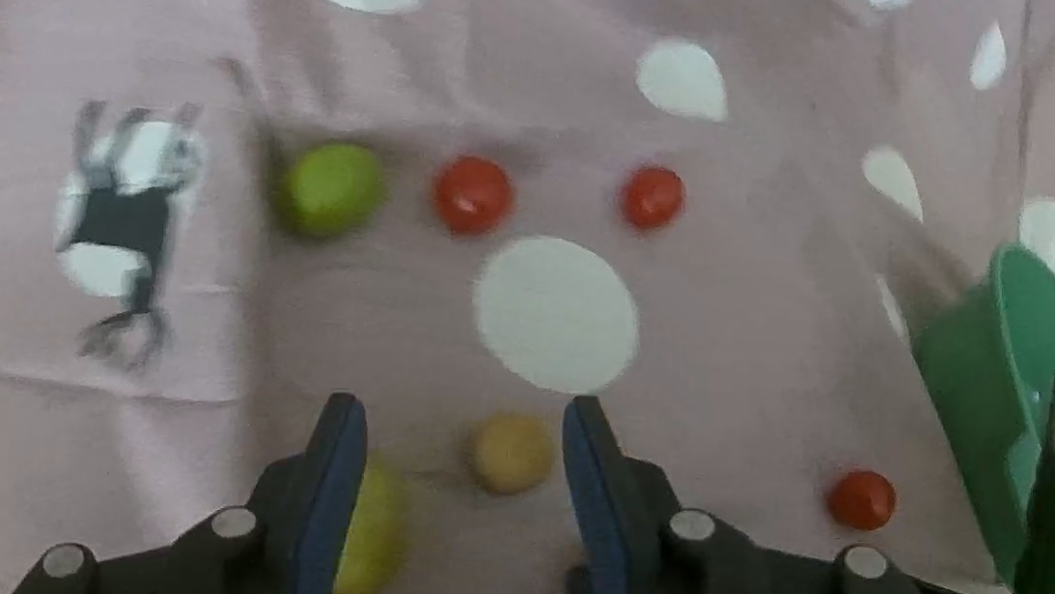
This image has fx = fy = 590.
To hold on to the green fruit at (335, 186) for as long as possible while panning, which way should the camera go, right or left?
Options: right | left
left
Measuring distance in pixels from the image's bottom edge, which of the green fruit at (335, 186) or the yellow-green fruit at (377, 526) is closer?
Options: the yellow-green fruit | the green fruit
the yellow-green fruit
